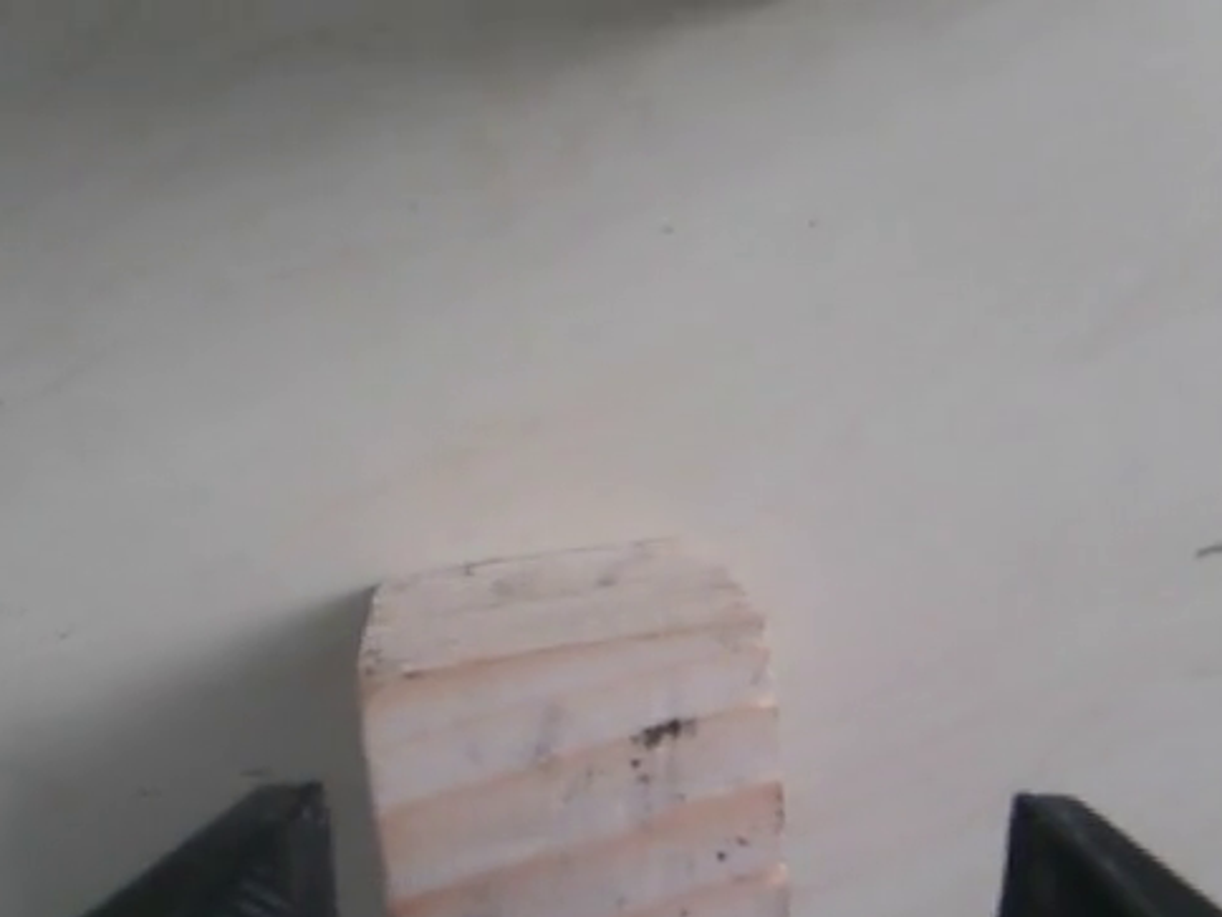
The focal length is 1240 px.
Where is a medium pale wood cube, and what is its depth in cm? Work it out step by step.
Position in the image: (569, 708)
Edge pixels: (377, 817), (777, 758)
Size in pixels = √((777 − 377)² + (817 − 758)²) = 404 px
Actual size ≈ 4.8 cm
Distance = focal length × actual size / size in pixels = 1240 × 4.8 / 404 = 14.7 cm
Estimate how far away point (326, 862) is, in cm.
11.6
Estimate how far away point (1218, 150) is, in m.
0.195
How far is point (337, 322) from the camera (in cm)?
17.9
